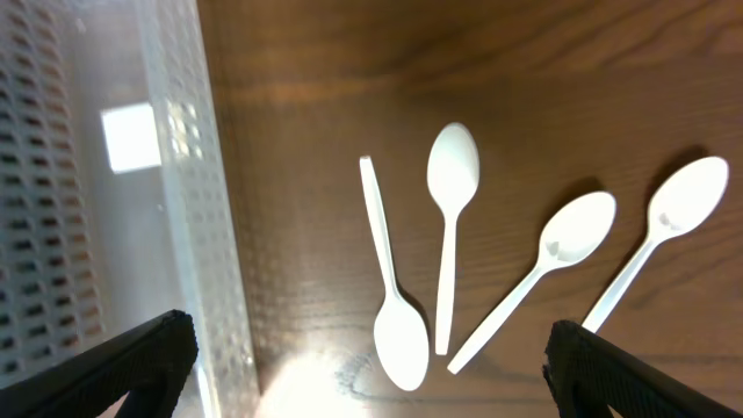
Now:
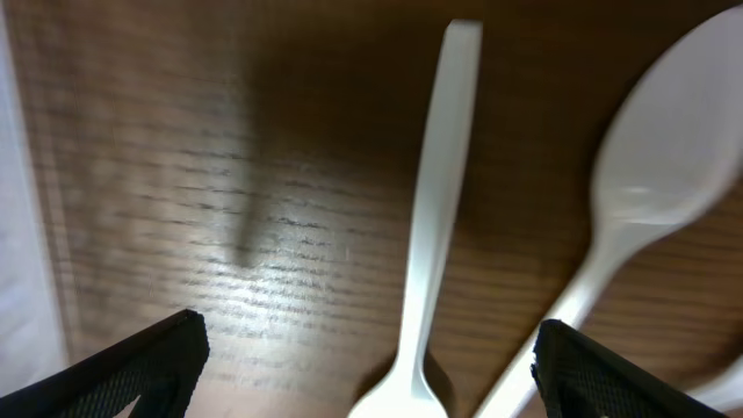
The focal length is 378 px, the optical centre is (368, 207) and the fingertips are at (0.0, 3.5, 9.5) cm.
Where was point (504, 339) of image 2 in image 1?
[433, 272]
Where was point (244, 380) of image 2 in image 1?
[325, 327]
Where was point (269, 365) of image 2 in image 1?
[334, 315]
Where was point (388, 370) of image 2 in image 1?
[384, 299]
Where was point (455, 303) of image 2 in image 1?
[404, 260]
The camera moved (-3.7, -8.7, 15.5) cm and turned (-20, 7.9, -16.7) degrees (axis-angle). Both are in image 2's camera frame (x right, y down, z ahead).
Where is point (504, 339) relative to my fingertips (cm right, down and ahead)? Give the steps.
Match in image 1: (433, 272)
Lens distortion: small
Without the rotation = (433, 272) rotated by (20, -7.9, 16.7) degrees = (378, 149)
Disparity in y = 149 - 339 = -190 px
Pixels from centre = 149 - 207 = -58 px
Depth = (focal length × move down - pixels from centre × move ahead) / disparity = (378 × (-8.7) - (-58) × 15.5) / (-190) = (-3288.6 - (-899)) / (-190) = -2389.6 / (-190) = 12.6 cm
Right of the camera = (x - centre x) × depth / focal length = (504 - 368) × 12.6 / 378 = 4.5 cm
Down from the camera = (y - centre y) × depth / focal length = (339 - 207) × 12.6 / 378 = 4.4 cm
Offset = (right, down, depth) - fingertips = (4.5, 4.4, 12.6) - (0.0, 3.5, 9.5) = (4.5, 0.9, 3.1) cm
Would closing now pinch that exact spot? no
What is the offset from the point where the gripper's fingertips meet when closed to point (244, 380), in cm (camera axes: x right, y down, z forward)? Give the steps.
Match in image 1: (325, 327)
Lens distortion: small
Without the rotation = (325, 327) rotated by (20, -7.9, 16.7) degrees = (261, 170)
Disparity in y = 170 - 380 = -210 px
Pixels from centre = 170 - 207 = -37 px
Depth = (focal length × move down - pixels from centre × move ahead) / disparity = (378 × (-8.7) - (-37) × 15.5) / (-210) = (-3288.6 - (-573.5)) / (-210) = -2715.1 / (-210) = 12.9 cm
Right of the camera = (x - centre x) × depth / focal length = (244 - 368) × 12.9 / 378 = -4.2 cm
Down from the camera = (y - centre y) × depth / focal length = (380 - 207) × 12.9 / 378 = 5.9 cm
Offset = (right, down, depth) - fingertips = (-4.2, 5.9, 12.9) - (0.0, 3.5, 9.5) = (-4.2, 2.4, 3.4) cm
Would closing now pinch that exact spot? no
